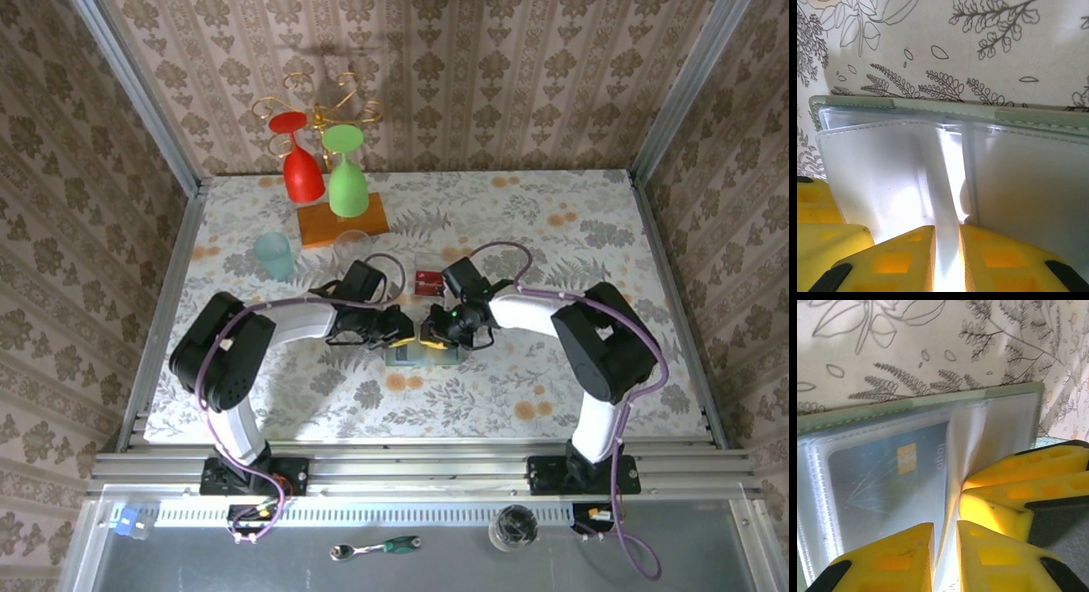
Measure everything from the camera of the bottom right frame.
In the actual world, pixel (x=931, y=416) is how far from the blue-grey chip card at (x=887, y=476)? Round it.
about 3 cm

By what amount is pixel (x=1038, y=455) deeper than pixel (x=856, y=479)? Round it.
about 5 cm

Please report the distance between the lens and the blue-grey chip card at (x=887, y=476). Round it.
about 8 cm

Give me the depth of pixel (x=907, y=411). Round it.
about 9 cm

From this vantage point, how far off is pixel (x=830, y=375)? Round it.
about 7 cm

